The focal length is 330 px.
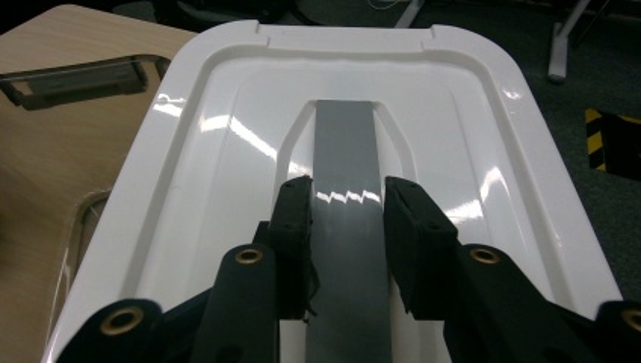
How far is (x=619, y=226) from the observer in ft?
3.43

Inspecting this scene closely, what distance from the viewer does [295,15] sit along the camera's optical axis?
1830mm

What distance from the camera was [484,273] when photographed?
63mm

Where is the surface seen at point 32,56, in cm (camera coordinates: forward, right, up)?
(47.9, -42.2, 18.3)

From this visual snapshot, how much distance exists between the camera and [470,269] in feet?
0.21

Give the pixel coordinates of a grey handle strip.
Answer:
(343, 142)

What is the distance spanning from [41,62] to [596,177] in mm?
1562

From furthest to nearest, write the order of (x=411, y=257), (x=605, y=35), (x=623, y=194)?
(x=605, y=35) → (x=623, y=194) → (x=411, y=257)

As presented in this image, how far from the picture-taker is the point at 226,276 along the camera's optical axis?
0.206 ft

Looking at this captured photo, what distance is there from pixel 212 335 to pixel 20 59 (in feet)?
2.07

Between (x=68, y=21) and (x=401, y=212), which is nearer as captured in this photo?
(x=401, y=212)

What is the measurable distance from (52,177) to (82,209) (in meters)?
0.06

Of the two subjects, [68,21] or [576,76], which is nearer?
[68,21]

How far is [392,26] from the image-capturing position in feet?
5.81

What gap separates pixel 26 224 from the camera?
315 millimetres

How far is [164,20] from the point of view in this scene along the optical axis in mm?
1560

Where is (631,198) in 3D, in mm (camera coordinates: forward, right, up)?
(1110, 1058, -60)

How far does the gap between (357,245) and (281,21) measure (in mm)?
1932
